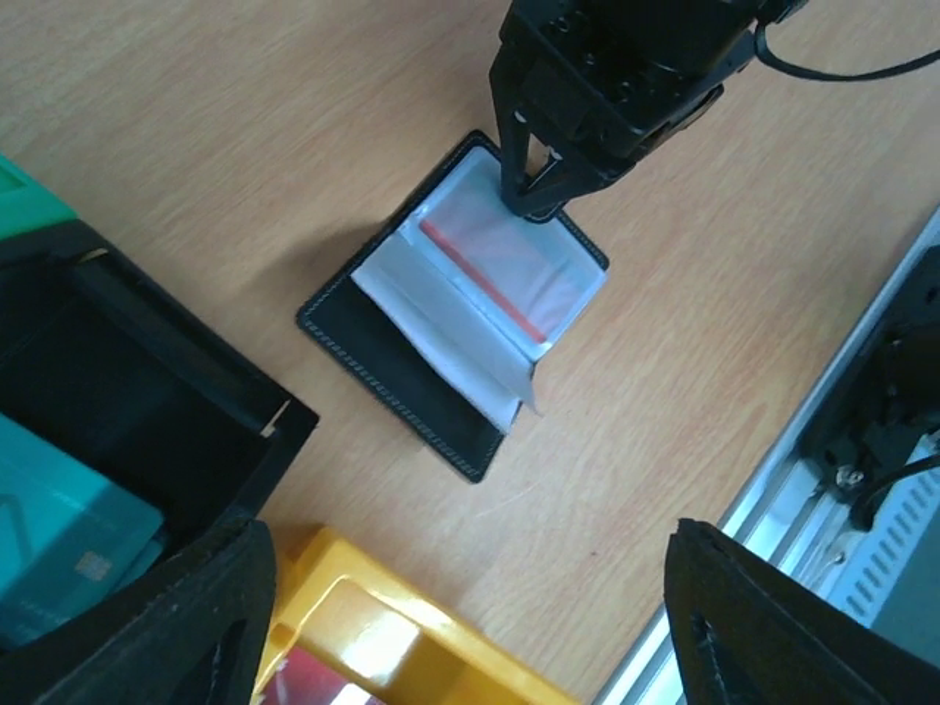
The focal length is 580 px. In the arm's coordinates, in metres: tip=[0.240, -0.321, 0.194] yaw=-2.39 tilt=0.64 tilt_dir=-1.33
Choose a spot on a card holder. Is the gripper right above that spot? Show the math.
Card holder: at (441, 317)
Where the gripper would land: (335, 456)
Gap right in the image ~ 0.044 m
Gap up in the image ~ 0.065 m
Image right, in the arm's axes = (cos(yaw), sin(yaw)) = (cos(-2.39), sin(-2.39)) = (-0.731, -0.683)
Image up, in the arm's axes = (-sin(yaw), cos(yaw)) = (0.683, -0.731)
Move = gap right * image right + gap up * image up = 0.044 * (-0.731, -0.683) + 0.065 * (0.683, -0.731) = (0.012, -0.078) m
Target = tip + move = (0.240, -0.321) + (0.012, -0.078) = (0.252, -0.399) m
Length of the move = sqrt(0.012**2 + (-0.078)**2) = 0.079 m
Lined up (within 0.02 m)? 0.079 >= 0.02, so no
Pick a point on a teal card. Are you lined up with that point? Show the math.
Teal card: at (66, 536)
Where the gripper would land: (335, 456)
Gap right in the image ~ -0.102 m
Gap up in the image ~ -0.027 m
Image right, in the arm's axes = (cos(yaw), sin(yaw)) = (cos(-2.39), sin(-2.39)) = (-0.731, -0.683)
Image up, in the arm's axes = (-sin(yaw), cos(yaw)) = (0.683, -0.731)
Move = gap right * image right + gap up * image up = -0.102 * (-0.731, -0.683) + (-0.027) * (0.683, -0.731) = (0.056, 0.089) m
Target = tip + move = (0.240, -0.321) + (0.056, 0.089) = (0.296, -0.232) m
Length of the move = sqrt(0.056**2 + 0.089**2) = 0.105 m
Lined up (within 0.02 m)? 0.105 >= 0.02, so no
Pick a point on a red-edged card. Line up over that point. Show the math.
Red-edged card: at (492, 282)
Where the gripper would land: (335, 456)
Gap right in the image ~ 0.072 m
Gap up in the image ~ 0.086 m
Image right, in the arm's axes = (cos(yaw), sin(yaw)) = (cos(-2.39), sin(-2.39)) = (-0.731, -0.683)
Image up, in the arm's axes = (-sin(yaw), cos(yaw)) = (0.683, -0.731)
Move = gap right * image right + gap up * image up = 0.072 * (-0.731, -0.683) + 0.086 * (0.683, -0.731) = (0.006, -0.112) m
Target = tip + move = (0.240, -0.321) + (0.006, -0.112) = (0.246, -0.433) m
Length of the move = sqrt(0.006**2 + (-0.112)**2) = 0.112 m
Already lined up (within 0.02 m)? 0.112 >= 0.02, so no
